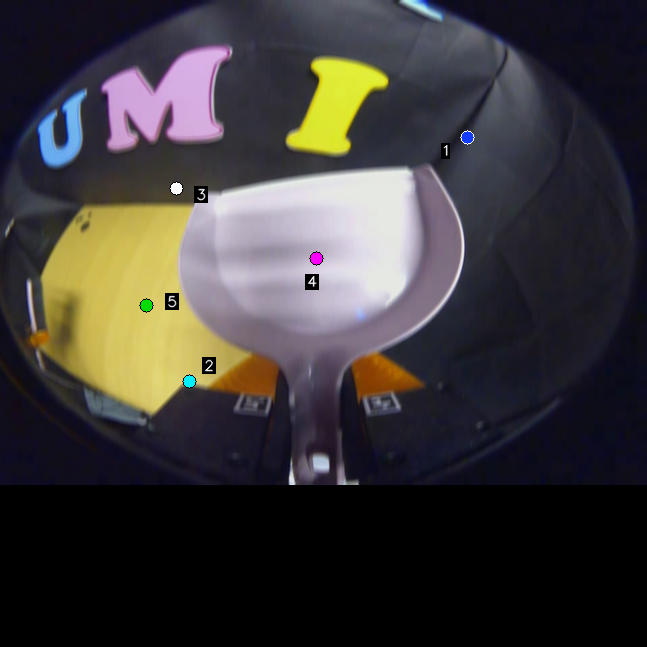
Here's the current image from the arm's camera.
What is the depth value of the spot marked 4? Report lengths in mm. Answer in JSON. {"result_mm": 160}
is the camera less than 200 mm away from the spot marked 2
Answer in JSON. {"result": false}
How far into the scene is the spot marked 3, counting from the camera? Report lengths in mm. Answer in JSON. {"result_mm": 487}
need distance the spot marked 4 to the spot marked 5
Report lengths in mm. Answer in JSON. {"result_mm": 476}
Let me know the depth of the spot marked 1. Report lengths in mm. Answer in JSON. {"result_mm": 412}
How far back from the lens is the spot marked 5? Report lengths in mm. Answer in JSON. {"result_mm": 357}
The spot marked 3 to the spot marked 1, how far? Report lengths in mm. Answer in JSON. {"result_mm": 806}
